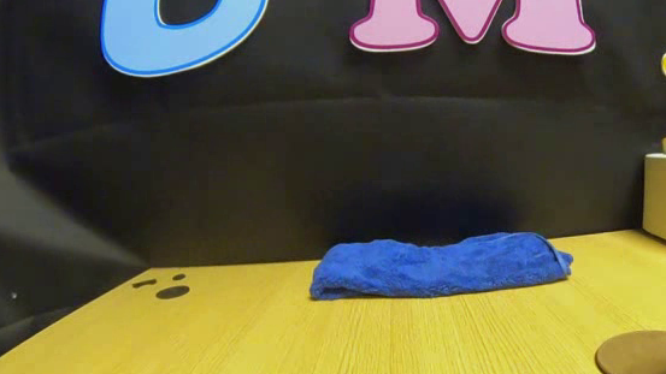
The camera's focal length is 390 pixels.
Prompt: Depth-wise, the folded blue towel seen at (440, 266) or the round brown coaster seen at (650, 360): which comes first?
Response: The round brown coaster

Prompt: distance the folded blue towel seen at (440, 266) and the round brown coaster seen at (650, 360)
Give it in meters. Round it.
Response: Approximately 0.33 meters

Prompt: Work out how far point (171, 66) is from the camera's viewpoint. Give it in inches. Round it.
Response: Approximately 23 inches

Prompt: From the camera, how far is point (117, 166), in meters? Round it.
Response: Approximately 0.65 meters

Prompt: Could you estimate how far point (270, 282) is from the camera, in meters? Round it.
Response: Approximately 0.59 meters

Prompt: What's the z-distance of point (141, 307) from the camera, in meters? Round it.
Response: Approximately 0.52 meters

